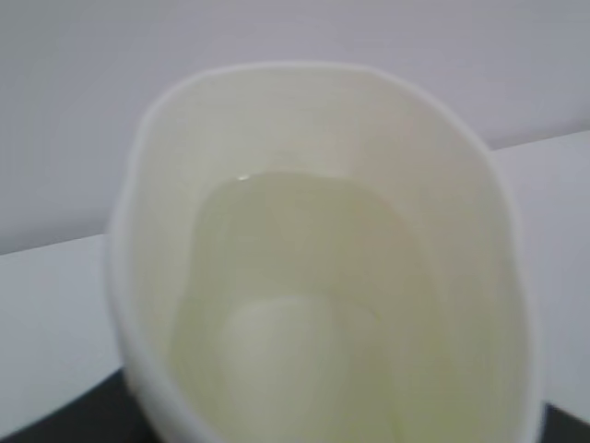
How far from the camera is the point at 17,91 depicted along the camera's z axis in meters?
0.319

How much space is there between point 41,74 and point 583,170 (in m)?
0.507

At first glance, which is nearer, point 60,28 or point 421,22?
point 60,28

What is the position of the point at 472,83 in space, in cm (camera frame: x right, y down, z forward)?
(17.9, -12.4, 46.2)

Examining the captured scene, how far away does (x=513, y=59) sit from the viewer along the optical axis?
461mm

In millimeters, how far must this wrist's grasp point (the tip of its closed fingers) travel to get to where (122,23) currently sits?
277

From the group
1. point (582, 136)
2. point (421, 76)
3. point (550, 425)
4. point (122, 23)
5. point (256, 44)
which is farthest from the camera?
point (582, 136)

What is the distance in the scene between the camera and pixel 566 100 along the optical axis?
1.736ft

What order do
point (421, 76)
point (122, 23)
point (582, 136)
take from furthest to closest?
1. point (582, 136)
2. point (421, 76)
3. point (122, 23)

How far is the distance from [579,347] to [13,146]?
1.393 feet

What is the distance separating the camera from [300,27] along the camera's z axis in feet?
1.178

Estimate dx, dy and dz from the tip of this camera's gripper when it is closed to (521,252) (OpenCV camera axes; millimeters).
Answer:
(184, 6, 256)

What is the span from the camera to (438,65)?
1.418 feet

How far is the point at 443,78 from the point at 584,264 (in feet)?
0.679

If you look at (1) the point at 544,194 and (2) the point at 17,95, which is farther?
(1) the point at 544,194

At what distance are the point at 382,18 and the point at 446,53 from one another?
83 mm

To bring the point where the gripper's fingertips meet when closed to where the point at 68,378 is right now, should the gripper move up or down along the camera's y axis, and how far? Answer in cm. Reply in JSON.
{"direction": "down", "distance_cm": 7.5}

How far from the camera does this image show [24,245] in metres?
0.401

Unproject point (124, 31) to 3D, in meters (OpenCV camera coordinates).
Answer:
(-0.118, -0.121, 0.317)

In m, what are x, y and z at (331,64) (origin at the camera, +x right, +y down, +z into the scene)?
(0.031, -0.122, 0.388)

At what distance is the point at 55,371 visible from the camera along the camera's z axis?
28.8 cm

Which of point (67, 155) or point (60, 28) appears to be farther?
point (67, 155)

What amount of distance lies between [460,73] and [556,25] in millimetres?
107

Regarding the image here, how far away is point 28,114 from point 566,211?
45.9 centimetres

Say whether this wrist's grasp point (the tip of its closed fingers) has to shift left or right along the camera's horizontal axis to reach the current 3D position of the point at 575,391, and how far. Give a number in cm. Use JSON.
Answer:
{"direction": "right", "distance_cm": 16.9}

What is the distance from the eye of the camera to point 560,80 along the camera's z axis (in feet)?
1.654

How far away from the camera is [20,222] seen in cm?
38.7
